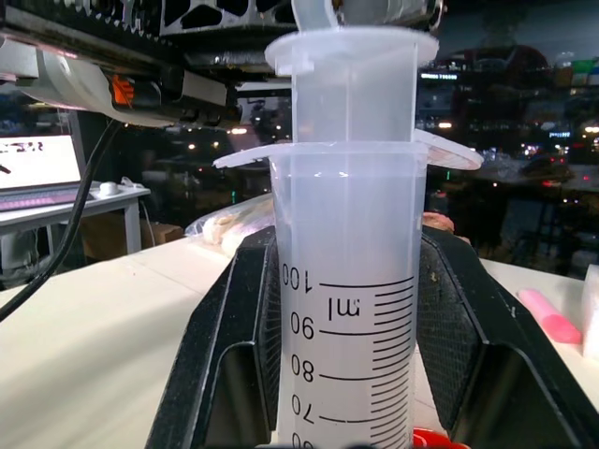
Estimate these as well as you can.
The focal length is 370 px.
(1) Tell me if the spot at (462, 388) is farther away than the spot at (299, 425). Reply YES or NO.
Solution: NO
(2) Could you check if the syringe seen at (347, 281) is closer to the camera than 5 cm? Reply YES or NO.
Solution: NO
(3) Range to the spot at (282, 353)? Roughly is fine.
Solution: Roughly 8 cm from the viewpoint.
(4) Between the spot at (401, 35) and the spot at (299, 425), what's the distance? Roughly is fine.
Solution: The distance is about 9 cm.
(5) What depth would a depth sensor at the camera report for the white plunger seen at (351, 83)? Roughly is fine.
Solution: The depth is 7 cm.
